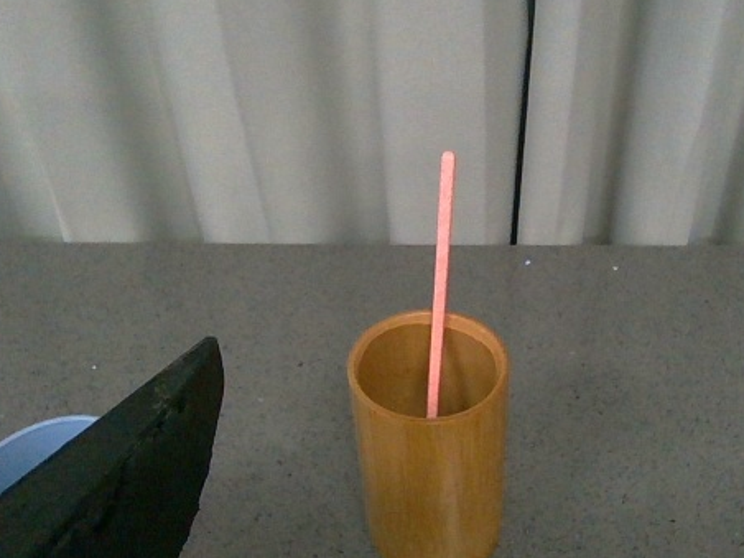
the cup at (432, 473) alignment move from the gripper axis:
left by 5 millimeters / down by 191 millimeters
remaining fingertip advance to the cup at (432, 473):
128 millimeters
